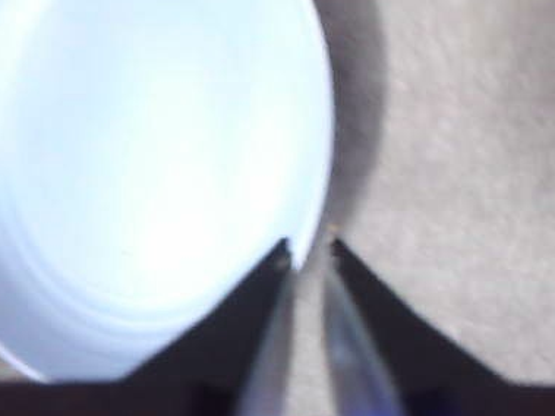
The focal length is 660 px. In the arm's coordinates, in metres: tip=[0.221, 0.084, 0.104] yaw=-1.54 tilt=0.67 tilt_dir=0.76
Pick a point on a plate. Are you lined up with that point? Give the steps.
Plate: at (123, 91)
Where the gripper would land if it went straight down: (451, 254)
Error right in the image ≈ -0.130 m
Error up in the image ≈ 0.058 m
Image right, in the arm's axes = (cos(yaw), sin(yaw)) = (cos(-1.54), sin(-1.54)) = (0.031, -1.000)
Image up, in the arm's axes = (-sin(yaw), cos(yaw)) = (1.000, 0.031)
Move = error right · image right + error up · image up = -0.130 · (0.031, -1.000) + 0.058 · (1.000, 0.031) = (0.054, 0.132) m
Goal = tip + move = (0.221, 0.084) + (0.054, 0.132) = (0.275, 0.216) m
Distance to move = √(0.054² + 0.132²) = 0.143 m
Lined up (within 0.02 m)? 0.143 ≥ 0.02, so no
